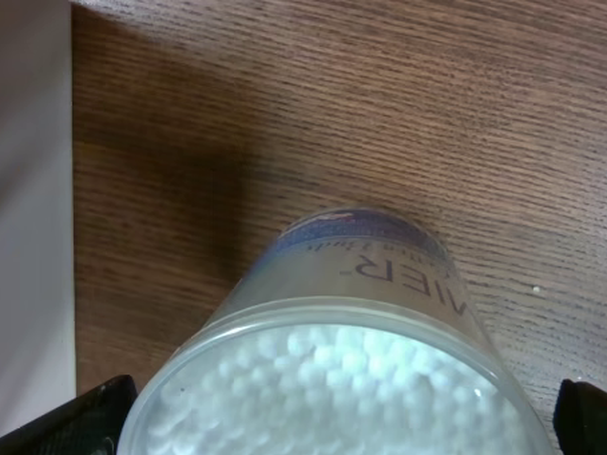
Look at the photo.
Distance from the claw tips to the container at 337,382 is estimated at 1 inch.
